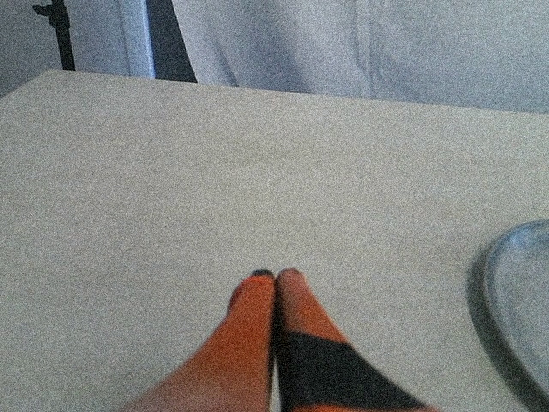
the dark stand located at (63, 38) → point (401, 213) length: 62.2 centimetres
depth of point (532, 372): 26.7 centimetres
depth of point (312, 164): 47.9 centimetres
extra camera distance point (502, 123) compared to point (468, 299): 26.7 centimetres
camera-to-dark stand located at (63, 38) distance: 71.1 centimetres
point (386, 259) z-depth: 36.2 centimetres
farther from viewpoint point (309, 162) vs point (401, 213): point (309, 162)
